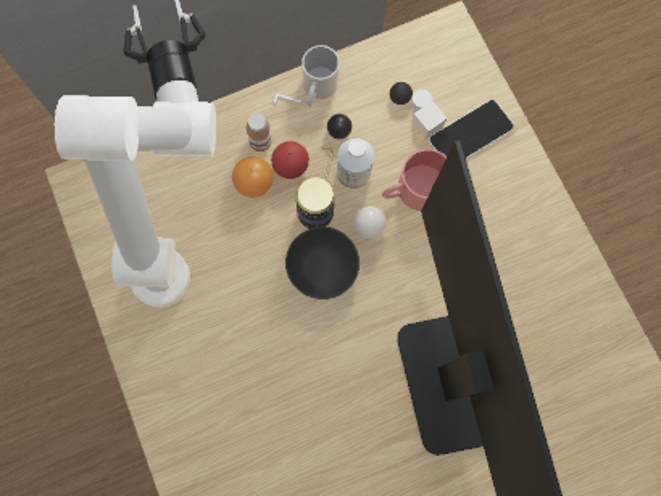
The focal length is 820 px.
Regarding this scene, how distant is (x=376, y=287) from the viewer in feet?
4.797

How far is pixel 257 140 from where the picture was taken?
145.5 centimetres

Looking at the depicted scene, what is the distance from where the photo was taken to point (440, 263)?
4.368 feet

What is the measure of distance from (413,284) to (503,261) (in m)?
0.164

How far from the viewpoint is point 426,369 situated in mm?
1424

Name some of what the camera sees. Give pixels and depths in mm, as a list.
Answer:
- mug [320,66]: 1546 mm
- bottle [355,163]: 1393 mm

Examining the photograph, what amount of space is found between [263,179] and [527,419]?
636 millimetres

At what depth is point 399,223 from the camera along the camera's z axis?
4.882 ft

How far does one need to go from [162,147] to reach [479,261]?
455 mm

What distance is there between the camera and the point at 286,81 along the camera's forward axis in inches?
60.77

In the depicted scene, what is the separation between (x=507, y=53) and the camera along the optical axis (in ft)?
8.161

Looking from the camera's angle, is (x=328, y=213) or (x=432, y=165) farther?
(x=432, y=165)

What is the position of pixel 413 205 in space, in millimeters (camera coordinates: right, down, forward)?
(147, -77, 1471)

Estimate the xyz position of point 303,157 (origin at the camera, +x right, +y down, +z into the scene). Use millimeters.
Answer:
(-47, -163, 1455)

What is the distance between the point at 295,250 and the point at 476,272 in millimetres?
430

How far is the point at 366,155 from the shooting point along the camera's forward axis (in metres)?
1.393
